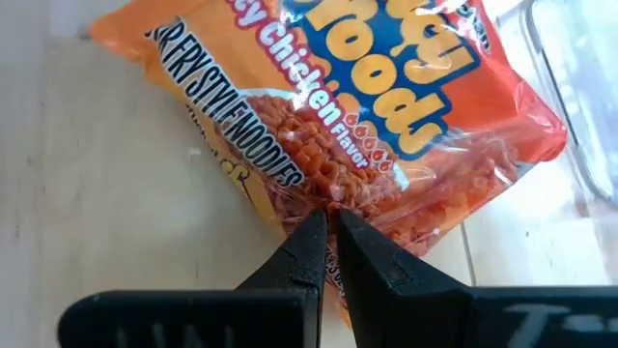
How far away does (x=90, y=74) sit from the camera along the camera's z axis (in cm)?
12.3

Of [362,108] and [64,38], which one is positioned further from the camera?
[64,38]

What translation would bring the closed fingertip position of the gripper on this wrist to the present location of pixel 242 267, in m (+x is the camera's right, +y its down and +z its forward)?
(-0.035, 0.017, 0.013)

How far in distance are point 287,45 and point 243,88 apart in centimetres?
1.9

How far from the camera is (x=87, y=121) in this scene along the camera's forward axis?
0.391 ft

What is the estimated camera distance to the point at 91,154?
0.117 metres

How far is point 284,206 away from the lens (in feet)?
0.344

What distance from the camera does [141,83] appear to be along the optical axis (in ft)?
0.417

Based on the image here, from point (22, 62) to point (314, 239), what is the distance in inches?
5.08

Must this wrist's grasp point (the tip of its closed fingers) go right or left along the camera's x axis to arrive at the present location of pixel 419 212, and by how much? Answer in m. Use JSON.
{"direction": "right", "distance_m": 0.025}

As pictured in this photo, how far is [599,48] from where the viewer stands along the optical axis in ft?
0.666

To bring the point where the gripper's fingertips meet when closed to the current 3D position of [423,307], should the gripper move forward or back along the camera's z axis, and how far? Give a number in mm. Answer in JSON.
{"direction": "back", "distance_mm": 61}

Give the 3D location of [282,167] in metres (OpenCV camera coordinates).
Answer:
(-0.008, -0.003, 0.099)

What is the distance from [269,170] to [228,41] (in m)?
0.043

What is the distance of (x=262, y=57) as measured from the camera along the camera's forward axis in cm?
9.9

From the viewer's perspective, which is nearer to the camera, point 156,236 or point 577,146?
point 156,236

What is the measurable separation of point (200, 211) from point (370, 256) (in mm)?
75

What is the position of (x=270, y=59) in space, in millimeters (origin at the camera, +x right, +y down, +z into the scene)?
(-11, -36, 99)

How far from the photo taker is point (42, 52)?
4.74 inches

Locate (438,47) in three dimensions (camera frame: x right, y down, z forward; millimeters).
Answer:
(42, -41, 102)

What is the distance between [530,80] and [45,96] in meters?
0.238

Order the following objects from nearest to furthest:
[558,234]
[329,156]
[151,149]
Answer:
[329,156], [151,149], [558,234]

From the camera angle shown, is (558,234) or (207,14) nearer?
(207,14)

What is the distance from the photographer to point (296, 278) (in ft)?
0.204

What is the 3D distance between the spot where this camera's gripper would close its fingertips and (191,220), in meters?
0.056

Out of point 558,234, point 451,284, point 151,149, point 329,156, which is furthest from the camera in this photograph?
point 558,234

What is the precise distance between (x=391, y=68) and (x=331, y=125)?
0.088ft
